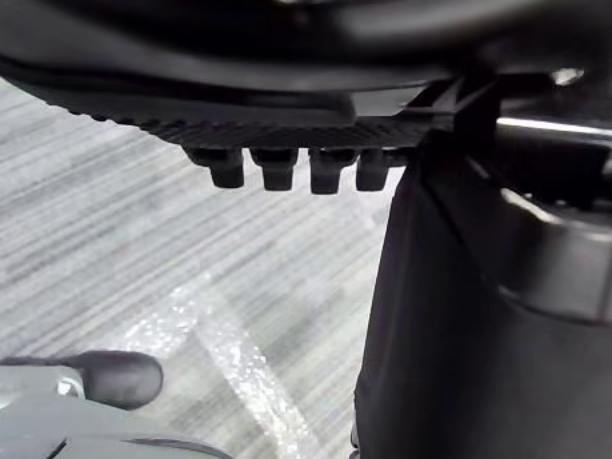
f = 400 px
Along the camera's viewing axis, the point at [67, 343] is 0.53 metres out.
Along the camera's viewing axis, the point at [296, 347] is 0.62 metres out.
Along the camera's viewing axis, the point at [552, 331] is 0.05 metres out.
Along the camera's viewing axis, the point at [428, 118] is 0.06 metres out.
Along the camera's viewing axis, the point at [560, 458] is 0.05 metres out.
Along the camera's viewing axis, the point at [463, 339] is 0.05 metres out.
